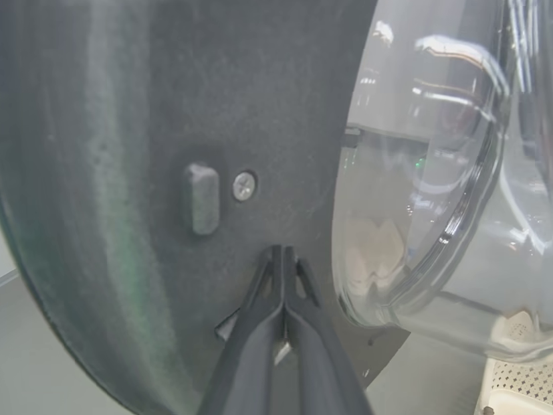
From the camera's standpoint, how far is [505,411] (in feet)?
1.47

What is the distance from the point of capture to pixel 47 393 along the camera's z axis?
20.88 inches

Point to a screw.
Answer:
(244, 185)

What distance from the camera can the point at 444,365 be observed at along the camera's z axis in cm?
52.3

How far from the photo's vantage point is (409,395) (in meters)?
0.49

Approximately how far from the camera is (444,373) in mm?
513

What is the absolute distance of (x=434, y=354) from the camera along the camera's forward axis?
53.8cm

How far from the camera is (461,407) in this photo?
473 millimetres

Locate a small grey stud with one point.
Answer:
[203,197]
